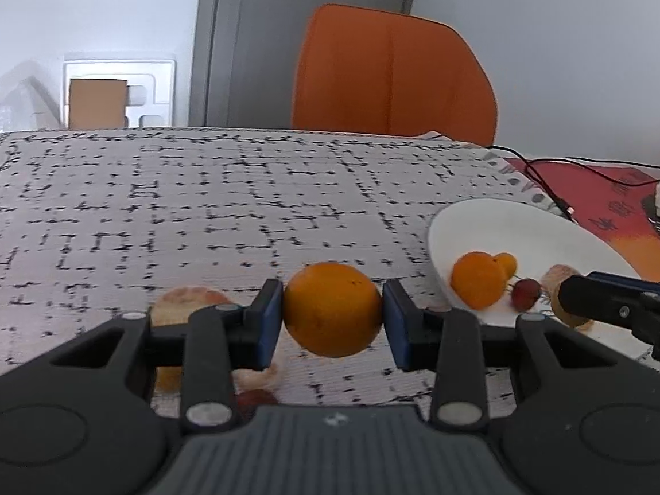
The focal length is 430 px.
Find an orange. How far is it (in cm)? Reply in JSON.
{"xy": [331, 306], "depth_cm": 12.6}
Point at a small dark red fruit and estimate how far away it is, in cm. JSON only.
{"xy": [525, 292], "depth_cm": 28.8}
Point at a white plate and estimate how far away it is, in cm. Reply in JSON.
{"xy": [535, 236], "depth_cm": 36.7}
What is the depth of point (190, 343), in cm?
8.1
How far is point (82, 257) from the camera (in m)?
0.258
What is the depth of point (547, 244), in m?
0.362
